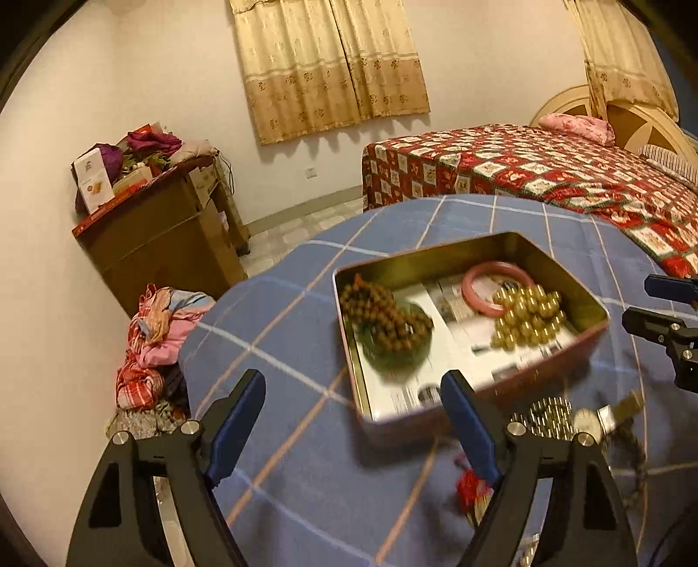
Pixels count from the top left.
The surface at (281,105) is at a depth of 157.9 cm.
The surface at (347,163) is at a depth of 210.0 cm.
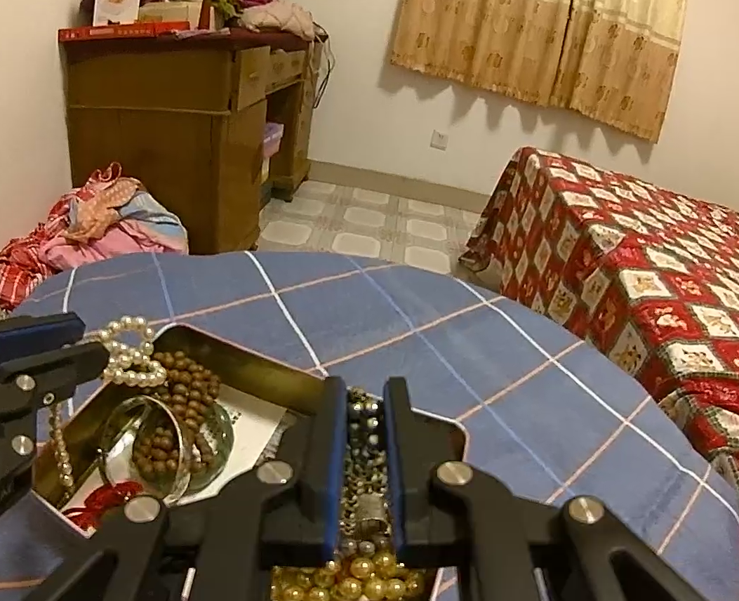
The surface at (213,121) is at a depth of 101.1 cm.
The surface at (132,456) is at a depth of 20.0 cm.
